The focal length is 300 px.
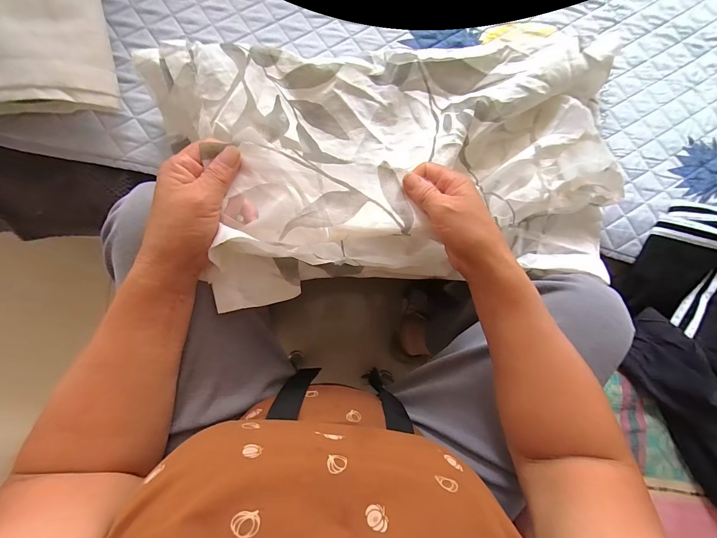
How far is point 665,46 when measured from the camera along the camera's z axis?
1.608ft

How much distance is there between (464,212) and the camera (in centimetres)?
27.8

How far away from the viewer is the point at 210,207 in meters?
0.267

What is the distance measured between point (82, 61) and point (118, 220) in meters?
0.201

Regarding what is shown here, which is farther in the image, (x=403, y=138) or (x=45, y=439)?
(x=403, y=138)

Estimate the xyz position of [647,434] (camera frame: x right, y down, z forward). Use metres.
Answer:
(0.392, 0.225, 0.412)

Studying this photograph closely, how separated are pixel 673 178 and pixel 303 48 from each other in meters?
0.577

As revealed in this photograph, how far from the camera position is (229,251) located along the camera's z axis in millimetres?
333

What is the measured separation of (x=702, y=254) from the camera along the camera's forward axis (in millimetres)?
428

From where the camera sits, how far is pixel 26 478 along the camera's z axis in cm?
23.4

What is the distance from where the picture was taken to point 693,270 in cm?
43.7

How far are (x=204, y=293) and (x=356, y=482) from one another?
0.751 ft

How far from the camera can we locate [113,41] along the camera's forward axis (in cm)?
40.6

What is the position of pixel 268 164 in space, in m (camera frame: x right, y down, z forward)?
(-0.088, -0.102, 0.295)

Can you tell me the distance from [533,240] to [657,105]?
32.3cm

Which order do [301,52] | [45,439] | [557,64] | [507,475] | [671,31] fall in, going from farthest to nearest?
[671,31]
[301,52]
[557,64]
[507,475]
[45,439]

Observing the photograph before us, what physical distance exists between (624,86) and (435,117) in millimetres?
325

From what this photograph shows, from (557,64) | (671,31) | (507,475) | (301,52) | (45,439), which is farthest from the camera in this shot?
(671,31)

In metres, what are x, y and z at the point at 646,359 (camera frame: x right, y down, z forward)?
(0.399, 0.125, 0.422)

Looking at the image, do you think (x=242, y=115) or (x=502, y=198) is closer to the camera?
(x=242, y=115)

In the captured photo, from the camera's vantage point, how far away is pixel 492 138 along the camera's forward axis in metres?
0.419

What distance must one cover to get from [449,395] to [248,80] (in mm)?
443

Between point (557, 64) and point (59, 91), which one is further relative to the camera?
point (557, 64)
